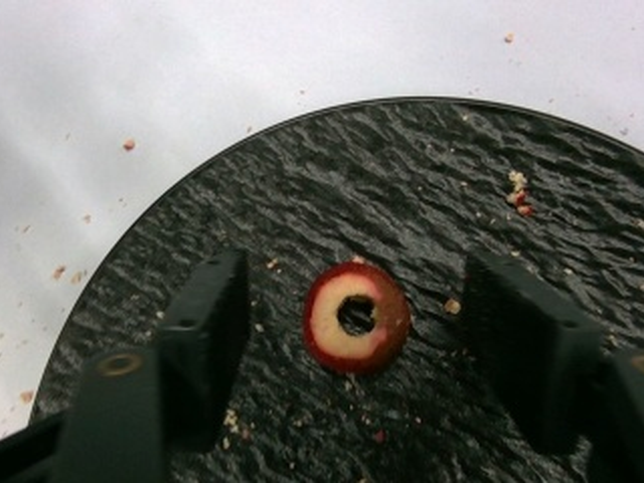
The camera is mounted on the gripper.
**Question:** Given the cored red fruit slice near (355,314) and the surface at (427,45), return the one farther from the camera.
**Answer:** surface at (427,45)

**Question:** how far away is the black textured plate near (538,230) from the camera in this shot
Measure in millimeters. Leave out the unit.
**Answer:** 121

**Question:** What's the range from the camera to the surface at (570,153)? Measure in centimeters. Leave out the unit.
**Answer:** 11.9

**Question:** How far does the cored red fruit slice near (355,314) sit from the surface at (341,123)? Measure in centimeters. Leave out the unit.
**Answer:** 5.7

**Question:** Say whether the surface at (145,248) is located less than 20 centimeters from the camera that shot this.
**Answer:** Yes.

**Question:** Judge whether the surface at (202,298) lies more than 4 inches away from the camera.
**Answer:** No.

